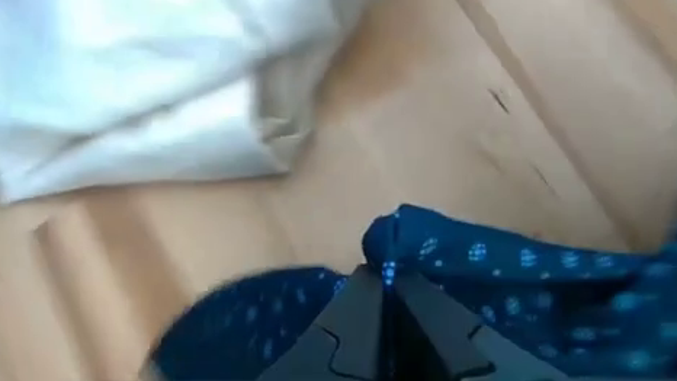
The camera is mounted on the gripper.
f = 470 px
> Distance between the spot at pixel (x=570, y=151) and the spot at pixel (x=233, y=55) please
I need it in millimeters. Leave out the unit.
174
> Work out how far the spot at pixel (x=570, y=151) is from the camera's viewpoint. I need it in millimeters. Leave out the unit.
238
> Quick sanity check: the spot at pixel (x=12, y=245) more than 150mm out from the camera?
yes
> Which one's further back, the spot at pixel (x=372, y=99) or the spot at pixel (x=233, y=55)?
spot at pixel (x=372, y=99)
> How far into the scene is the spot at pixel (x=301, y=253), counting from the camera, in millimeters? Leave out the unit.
267
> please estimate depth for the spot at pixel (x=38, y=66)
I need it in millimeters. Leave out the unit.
255
